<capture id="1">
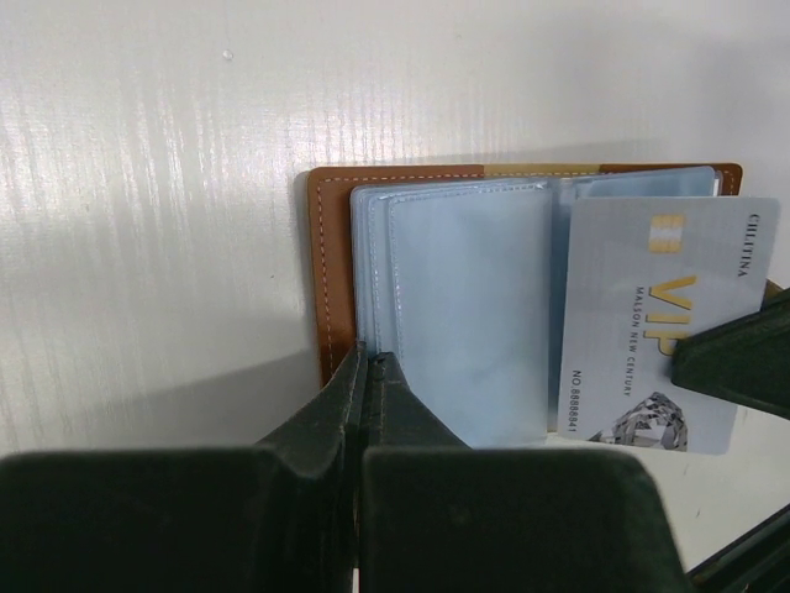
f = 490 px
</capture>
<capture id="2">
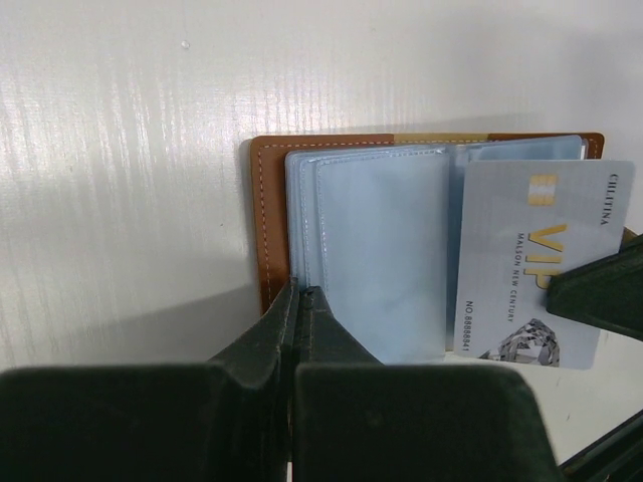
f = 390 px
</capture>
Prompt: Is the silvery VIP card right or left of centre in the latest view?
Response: Right

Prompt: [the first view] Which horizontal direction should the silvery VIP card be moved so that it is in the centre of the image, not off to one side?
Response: Left

